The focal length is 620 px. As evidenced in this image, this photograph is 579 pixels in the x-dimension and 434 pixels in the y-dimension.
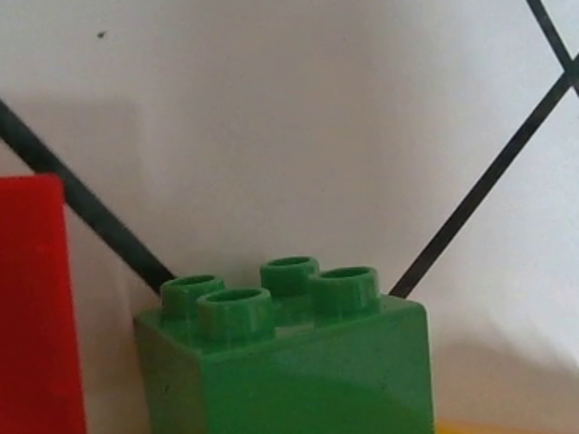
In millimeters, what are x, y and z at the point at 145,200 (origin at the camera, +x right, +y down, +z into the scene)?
(-22, -2, 96)

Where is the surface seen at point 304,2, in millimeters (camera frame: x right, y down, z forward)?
(3, -37, 110)

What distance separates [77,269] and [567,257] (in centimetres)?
11.0

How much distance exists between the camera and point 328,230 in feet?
0.368

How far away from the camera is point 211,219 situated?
4.00 inches

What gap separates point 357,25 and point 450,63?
23 mm

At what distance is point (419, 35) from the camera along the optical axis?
0.123 meters

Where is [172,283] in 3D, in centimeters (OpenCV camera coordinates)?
(-1.7, 1.0, 9.3)

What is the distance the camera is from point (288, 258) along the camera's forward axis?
10.1 centimetres

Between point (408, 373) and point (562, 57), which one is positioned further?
point (562, 57)

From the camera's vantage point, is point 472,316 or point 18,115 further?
point 472,316

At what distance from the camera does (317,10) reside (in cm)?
11.1

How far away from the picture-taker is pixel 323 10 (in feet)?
0.368

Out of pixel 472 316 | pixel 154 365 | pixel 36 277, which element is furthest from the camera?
pixel 472 316

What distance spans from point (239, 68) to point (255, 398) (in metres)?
0.056

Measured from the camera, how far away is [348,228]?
0.114m

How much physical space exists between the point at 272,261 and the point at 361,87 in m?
0.038

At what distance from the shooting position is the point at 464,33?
128mm

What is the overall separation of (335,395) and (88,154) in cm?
5.0

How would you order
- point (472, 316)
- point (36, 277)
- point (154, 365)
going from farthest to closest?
1. point (472, 316)
2. point (154, 365)
3. point (36, 277)

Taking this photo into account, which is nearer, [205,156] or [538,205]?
[205,156]

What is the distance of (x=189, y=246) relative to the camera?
0.327 feet
